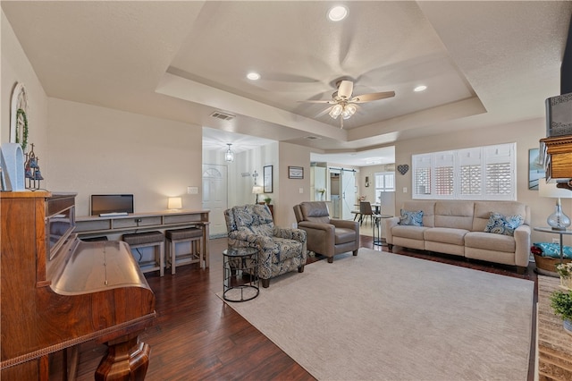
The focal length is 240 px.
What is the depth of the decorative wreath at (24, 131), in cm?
192.1
